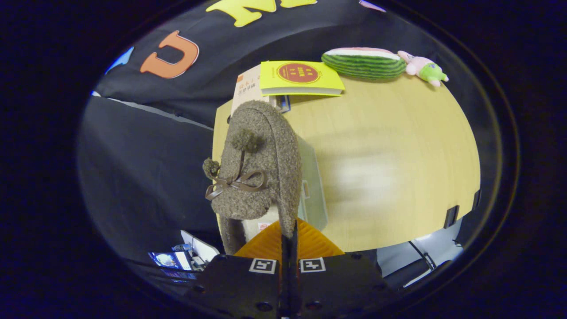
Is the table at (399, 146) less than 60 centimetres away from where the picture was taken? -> Yep
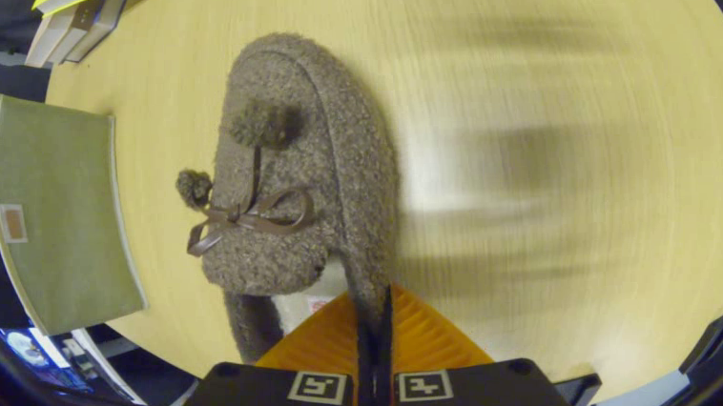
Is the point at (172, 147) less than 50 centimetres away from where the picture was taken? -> Yep
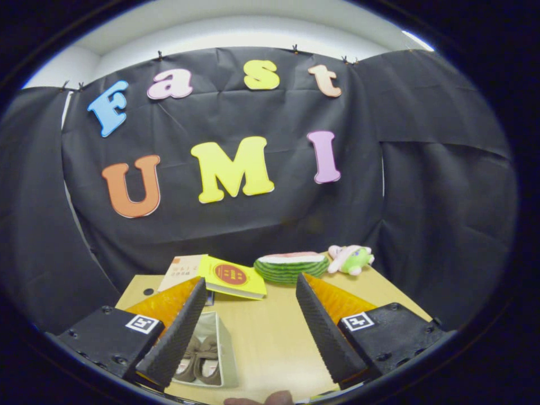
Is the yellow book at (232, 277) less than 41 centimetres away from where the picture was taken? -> Nope
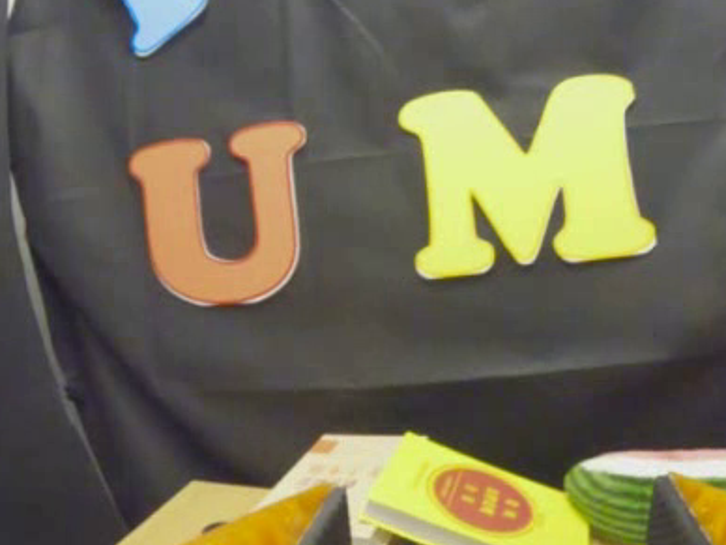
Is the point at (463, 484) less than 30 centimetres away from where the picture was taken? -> Nope
